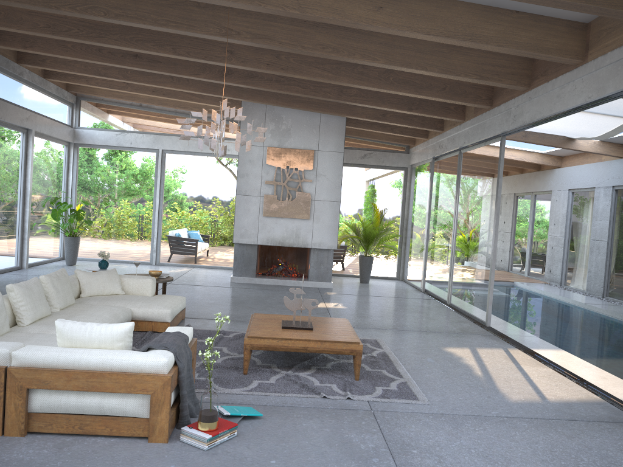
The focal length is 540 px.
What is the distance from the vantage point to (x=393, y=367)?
17.3 ft

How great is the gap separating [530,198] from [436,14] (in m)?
11.8

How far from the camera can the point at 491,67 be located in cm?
646

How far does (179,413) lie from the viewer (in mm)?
3642

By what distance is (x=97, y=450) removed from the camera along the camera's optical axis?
3149mm

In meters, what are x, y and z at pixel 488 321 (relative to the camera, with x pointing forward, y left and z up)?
(7.73, -2.54, -1.27)

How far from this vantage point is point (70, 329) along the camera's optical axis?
345cm

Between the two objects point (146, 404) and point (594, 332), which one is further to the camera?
point (594, 332)

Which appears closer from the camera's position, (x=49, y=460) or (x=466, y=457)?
(x=49, y=460)

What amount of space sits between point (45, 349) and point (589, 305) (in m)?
10.3

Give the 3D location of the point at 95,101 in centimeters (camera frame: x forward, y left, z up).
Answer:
(1231, 493, 300)

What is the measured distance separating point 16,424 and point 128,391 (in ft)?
2.27

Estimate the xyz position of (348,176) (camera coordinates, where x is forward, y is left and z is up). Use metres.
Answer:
(12.73, -0.88, 1.36)

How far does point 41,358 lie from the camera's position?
327cm

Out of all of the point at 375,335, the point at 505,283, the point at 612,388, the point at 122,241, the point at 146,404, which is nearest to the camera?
the point at 146,404

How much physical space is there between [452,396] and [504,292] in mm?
8378

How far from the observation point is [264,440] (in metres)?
3.44

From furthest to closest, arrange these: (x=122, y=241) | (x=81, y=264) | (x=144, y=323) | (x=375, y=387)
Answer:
(x=122, y=241) > (x=81, y=264) > (x=144, y=323) > (x=375, y=387)

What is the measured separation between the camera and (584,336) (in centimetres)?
785

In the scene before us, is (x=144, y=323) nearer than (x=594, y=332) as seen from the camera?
Yes

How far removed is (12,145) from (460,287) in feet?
27.4

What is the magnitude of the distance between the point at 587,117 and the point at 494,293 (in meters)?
4.28

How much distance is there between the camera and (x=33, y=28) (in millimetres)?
7304
